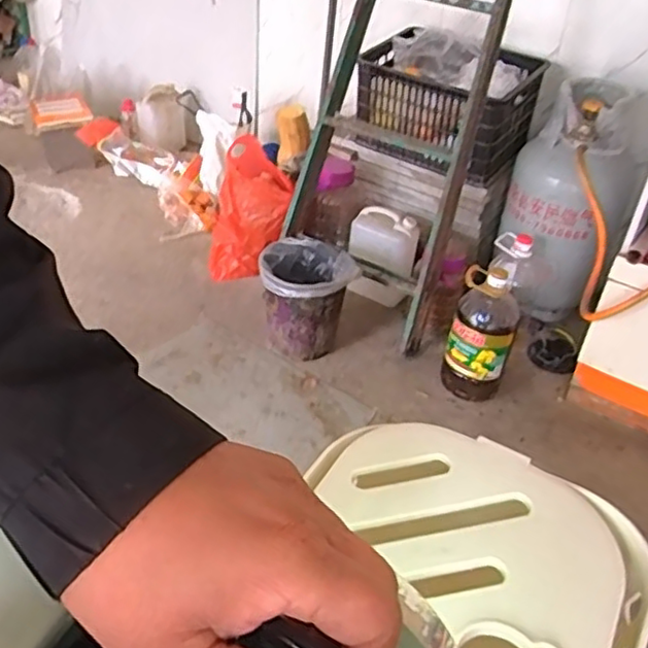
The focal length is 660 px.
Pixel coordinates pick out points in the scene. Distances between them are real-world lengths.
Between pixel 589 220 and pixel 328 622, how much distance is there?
164.9cm

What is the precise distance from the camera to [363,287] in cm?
205.6

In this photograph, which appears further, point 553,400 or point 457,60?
point 457,60

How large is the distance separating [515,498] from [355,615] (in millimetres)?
464

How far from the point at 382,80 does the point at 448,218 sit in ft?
1.495

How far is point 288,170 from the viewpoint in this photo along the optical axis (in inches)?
89.03

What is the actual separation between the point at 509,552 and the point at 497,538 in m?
0.019

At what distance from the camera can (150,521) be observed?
218 millimetres

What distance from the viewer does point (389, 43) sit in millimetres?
2000

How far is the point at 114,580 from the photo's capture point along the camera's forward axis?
21.5cm

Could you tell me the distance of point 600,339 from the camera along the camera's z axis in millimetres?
1590

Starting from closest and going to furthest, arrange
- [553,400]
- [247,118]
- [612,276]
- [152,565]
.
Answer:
1. [152,565]
2. [612,276]
3. [553,400]
4. [247,118]

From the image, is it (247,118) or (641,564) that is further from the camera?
(247,118)

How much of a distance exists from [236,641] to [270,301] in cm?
150.3

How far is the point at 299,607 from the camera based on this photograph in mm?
222

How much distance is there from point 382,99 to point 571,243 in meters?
0.679

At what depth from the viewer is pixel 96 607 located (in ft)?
0.717

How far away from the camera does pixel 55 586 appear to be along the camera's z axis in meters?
0.223

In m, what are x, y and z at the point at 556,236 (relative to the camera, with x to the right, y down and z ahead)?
(0.616, -0.233, 1.764)

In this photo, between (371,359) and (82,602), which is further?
(371,359)

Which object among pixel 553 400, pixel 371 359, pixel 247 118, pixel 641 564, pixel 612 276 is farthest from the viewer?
pixel 247 118

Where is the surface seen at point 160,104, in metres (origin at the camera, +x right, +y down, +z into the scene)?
(-0.667, -0.894, 2.643)

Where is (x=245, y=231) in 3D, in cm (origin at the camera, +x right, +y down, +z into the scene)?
(-24.2, -28.7, 202.5)
